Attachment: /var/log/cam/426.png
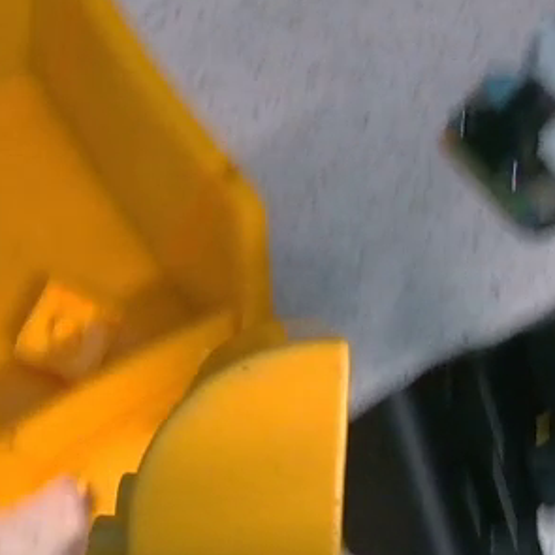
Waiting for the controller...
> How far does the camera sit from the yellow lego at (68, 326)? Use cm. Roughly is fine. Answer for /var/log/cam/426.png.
28
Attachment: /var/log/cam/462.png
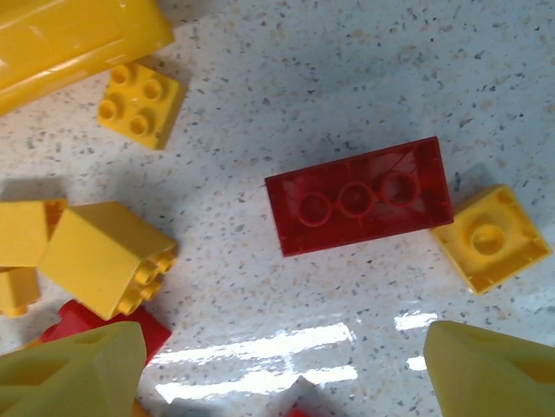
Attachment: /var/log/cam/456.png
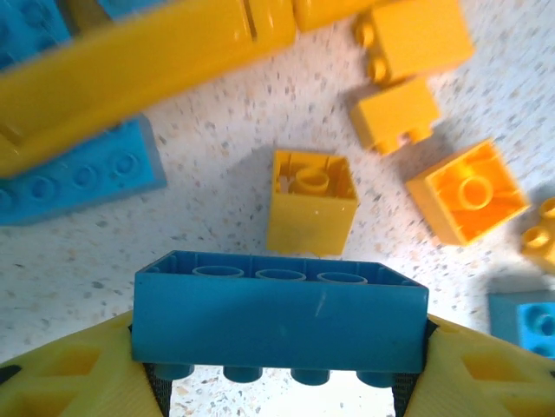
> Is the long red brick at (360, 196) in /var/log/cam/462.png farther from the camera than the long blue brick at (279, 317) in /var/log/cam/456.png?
yes
